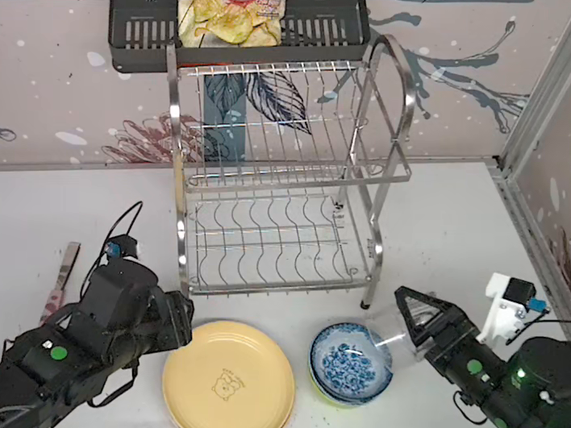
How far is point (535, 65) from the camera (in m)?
1.099
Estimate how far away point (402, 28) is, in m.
1.041
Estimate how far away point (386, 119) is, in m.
0.843
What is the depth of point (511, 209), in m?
1.186
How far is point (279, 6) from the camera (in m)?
0.893
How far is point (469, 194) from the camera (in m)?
1.205
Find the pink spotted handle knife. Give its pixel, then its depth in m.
(69, 257), 1.077 m
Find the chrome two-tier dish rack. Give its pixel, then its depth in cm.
(285, 192), 111.9 cm
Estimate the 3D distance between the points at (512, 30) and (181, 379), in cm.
83.9
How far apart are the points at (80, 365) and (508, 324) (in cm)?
49.2
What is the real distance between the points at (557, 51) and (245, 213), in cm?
63.6
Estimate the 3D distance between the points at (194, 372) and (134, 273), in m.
0.347
